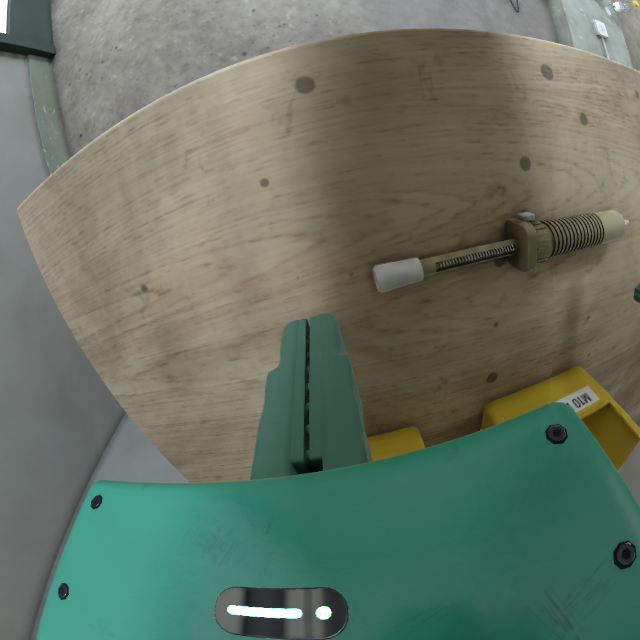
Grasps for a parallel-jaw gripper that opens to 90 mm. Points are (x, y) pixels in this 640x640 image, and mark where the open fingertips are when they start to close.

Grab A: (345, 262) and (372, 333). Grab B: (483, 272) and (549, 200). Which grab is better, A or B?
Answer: B

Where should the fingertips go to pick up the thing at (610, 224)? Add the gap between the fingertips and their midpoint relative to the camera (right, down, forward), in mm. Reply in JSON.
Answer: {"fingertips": [[516, 195], [521, 273]], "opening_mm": 63, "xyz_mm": [150, -62, 182]}

